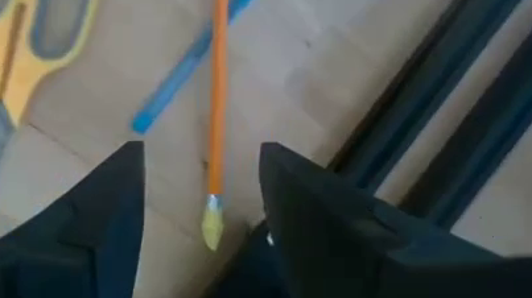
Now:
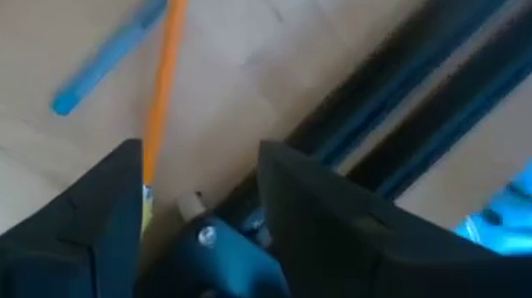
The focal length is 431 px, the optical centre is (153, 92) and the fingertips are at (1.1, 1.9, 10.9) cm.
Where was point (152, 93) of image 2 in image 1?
[210, 113]
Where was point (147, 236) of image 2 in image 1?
[222, 244]
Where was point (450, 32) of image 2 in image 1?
[466, 39]
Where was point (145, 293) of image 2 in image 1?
out of view
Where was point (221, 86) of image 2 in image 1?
[268, 106]
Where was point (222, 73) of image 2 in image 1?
[269, 95]
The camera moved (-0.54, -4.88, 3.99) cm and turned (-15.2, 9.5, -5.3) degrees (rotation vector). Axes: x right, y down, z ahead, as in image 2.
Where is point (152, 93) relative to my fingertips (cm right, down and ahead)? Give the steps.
Match in image 1: (210, 113)
Lens distortion: small
Without the rotation = (210, 113) rotated by (15.2, -9.5, 5.3) degrees = (142, -1)
Parallax in y = -1 - 93 = -94 px
Pixels from centre = -1 - 92 = -93 px
Depth = (focal length * move down - pixels from centre * move ahead) / parallax = (431 * (-4.88) - (-93) * 3.99) / (-94) = (-2103.28 - (-371.07)) / (-94) = -1732.21 / (-94) = 18.4 cm
Right of the camera = (x - centre x) * depth / focal length = (152 - 153) * 18.4 / 431 = 0.0 cm
Down from the camera = (y - centre y) * depth / focal length = (93 - 92) * 18.4 / 431 = 0.0 cm
Offset = (right, down, depth) - fingertips = (0.0, 0.0, 18.4) - (1.1, 1.9, 10.9) = (-1.1, -1.9, 7.5) cm
Between the fingers? no
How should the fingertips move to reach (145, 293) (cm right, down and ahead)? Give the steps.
Match in image 1: out of view, so can't triangulate
Depth ~ 20.1 cm
Right of the camera = (x - centre x) * depth / focal length = (145 - 153) * 20.1 / 431 = -0.4 cm
Down from the camera = (y - centre y) * depth / focal length = (293 - 92) * 20.1 / 431 = 9.4 cm
Offset = (right, down, depth) - fingertips = (-0.4, 9.4, 20.1) - (1.1, 1.9, 10.9) = (-1.5, 7.5, 9.2) cm
Between the fingers? no
